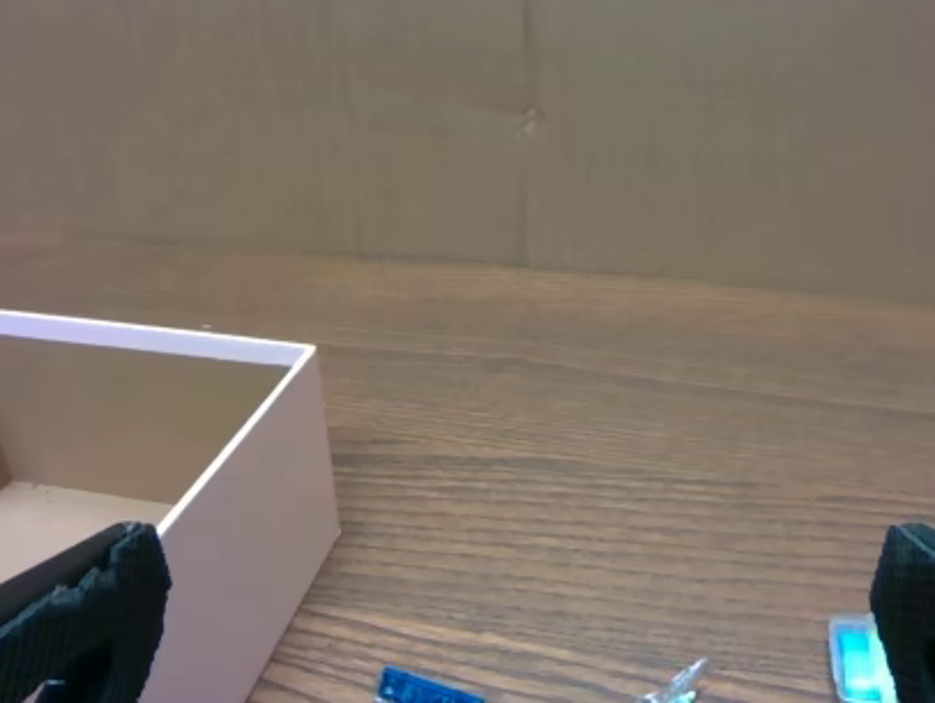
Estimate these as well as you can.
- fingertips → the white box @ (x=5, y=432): 38.4 centimeters
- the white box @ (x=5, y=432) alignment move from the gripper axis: 25.9 centimeters to the left, 15.0 centimeters down
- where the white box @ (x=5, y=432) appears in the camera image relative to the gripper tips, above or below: above
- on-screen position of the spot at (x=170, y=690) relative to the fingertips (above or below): below
